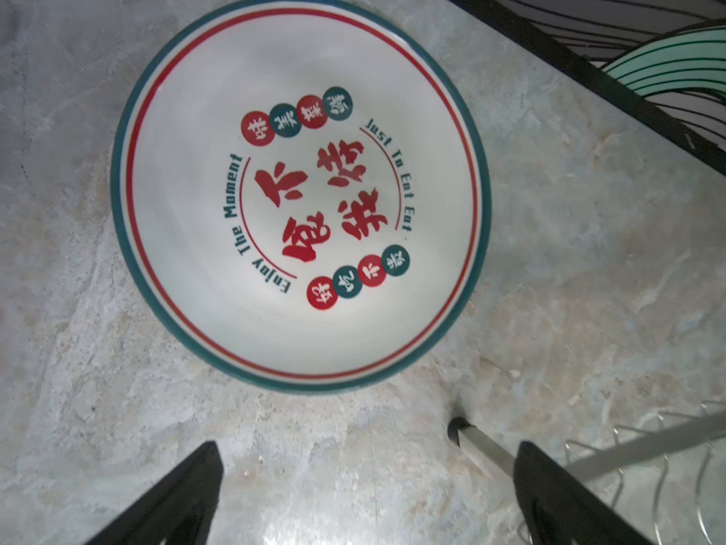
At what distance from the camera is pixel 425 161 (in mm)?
201

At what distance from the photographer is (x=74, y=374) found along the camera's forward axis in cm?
15.9

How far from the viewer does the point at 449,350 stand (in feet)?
0.664

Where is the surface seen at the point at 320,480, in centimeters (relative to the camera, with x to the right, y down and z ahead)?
(-2.5, 11.6, 18.1)

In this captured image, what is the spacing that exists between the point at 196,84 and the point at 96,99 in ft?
0.171

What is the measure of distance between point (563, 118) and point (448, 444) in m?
0.237

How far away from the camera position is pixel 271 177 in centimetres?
18.1

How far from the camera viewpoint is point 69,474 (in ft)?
0.512

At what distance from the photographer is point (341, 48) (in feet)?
0.616

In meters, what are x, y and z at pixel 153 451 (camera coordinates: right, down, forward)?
(-0.112, 0.090, 0.164)

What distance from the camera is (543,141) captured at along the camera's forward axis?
22.6cm

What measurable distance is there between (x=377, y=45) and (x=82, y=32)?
0.158m

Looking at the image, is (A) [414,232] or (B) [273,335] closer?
(B) [273,335]

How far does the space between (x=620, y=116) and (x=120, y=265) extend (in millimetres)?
361

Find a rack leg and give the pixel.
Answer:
(480, 441)

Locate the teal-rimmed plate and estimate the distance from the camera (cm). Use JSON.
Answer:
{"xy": [301, 193], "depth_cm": 18.4}

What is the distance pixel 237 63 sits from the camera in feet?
0.587

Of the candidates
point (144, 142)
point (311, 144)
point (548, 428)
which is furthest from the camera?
point (548, 428)

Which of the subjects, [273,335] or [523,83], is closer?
[273,335]
